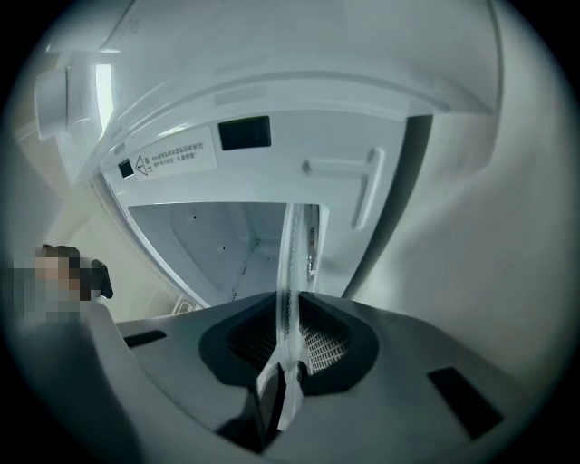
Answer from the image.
Between the spot at (386, 282) and the spot at (175, 159), the one that comes first in depth is the spot at (175, 159).
The estimated depth of the spot at (362, 275) from the camera is 12 cm.
The range from the camera to the spot at (217, 222) is 28 cm.
The vector from the spot at (361, 204) to the spot at (386, 282) has a length of 7 cm.
Taking the spot at (361, 204) as the reference, the spot at (390, 265) is farther away by 2 cm.
Relative to the camera, the spot at (362, 231) sits at a depth of 7 cm.
